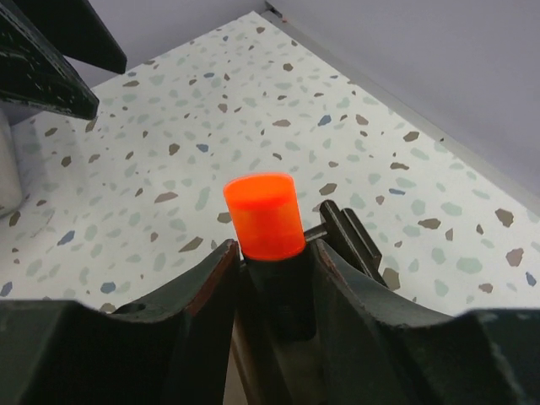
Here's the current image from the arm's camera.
Which is nearest the camera out of the orange highlighter located at (264, 215) and the spot at pixel (186, 226)?
The orange highlighter located at (264, 215)

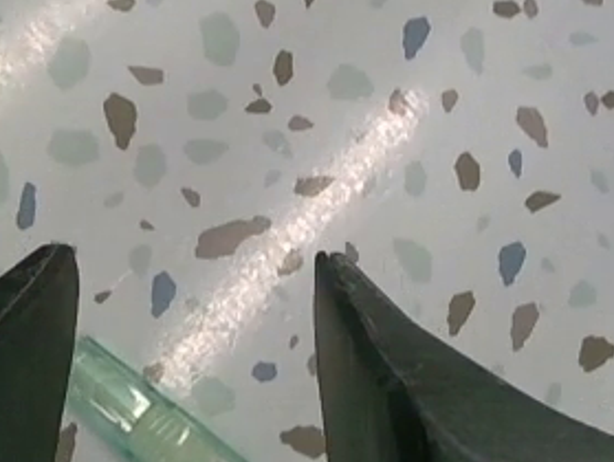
Which is nearest the camera out of the spot at pixel (555, 430) and the tube located at (161, 427)?
The spot at pixel (555, 430)

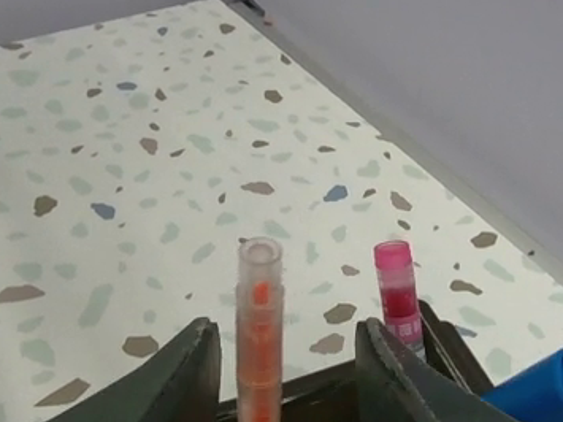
Which is nearest the camera out of the blue pen located at (547, 389) and the spot at pixel (134, 410)?
The spot at pixel (134, 410)

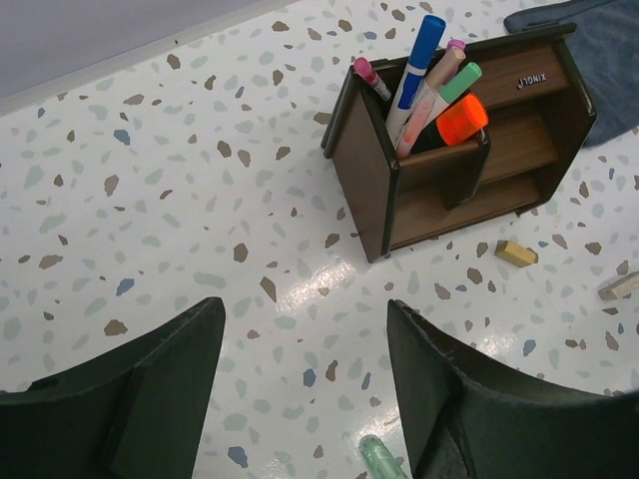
Which is nearest the camera out of the spot at pixel (119, 358) and the wooden organizer located at (364, 181)?
The spot at pixel (119, 358)

